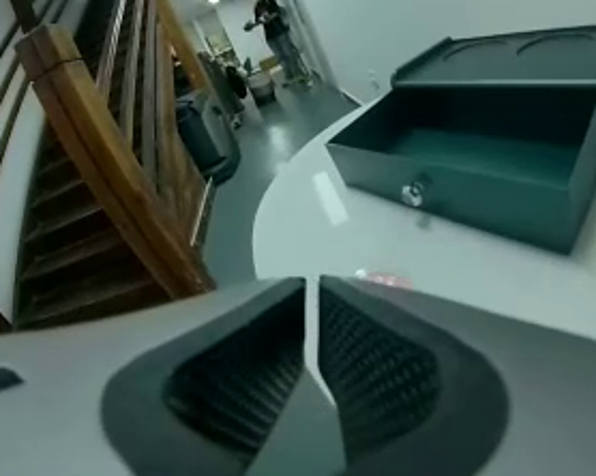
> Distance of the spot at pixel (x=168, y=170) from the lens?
68.7 inches
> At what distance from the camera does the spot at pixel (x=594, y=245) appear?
6.8 inches
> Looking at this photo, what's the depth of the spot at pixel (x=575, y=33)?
8.9 inches
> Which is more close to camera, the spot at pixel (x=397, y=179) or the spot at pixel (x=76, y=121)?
the spot at pixel (x=397, y=179)
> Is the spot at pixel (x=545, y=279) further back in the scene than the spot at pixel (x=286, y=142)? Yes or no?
no
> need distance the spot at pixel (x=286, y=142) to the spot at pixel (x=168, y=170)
46.3 inches
